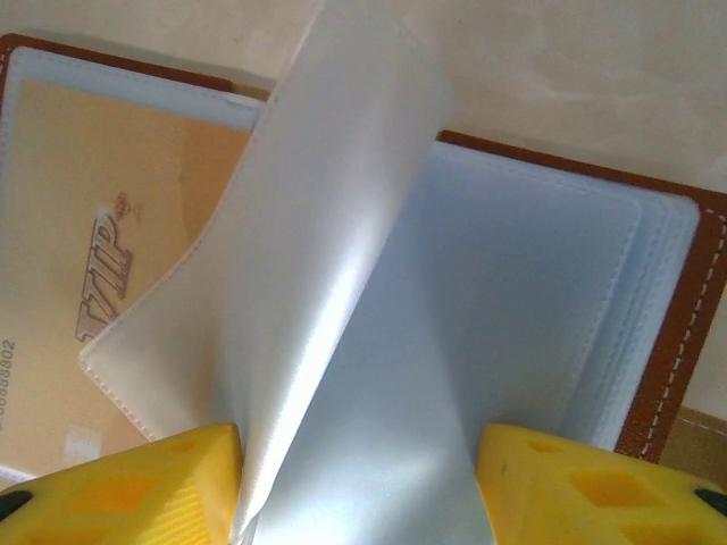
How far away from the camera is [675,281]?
78mm

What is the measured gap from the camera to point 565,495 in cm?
6.2

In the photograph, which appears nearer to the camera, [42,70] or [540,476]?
[540,476]

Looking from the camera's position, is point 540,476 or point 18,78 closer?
point 540,476

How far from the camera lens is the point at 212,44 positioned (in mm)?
97

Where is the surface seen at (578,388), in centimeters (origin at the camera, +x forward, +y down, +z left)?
(8.2, 2.1, -4.0)

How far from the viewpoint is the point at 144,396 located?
0.306 feet

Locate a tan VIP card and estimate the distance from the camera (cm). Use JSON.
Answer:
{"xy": [108, 243], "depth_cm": 9.3}

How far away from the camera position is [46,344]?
98 mm

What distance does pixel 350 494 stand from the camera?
89 mm

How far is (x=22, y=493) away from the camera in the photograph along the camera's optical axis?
0.063m

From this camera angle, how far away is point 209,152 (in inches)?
3.46

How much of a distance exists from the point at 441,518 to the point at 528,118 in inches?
3.22

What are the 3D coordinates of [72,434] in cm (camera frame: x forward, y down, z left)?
(10.0, 3.5, 6.6)

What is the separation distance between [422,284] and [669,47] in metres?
0.067

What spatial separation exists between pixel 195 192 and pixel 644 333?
0.290 ft

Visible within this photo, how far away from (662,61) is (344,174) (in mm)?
66
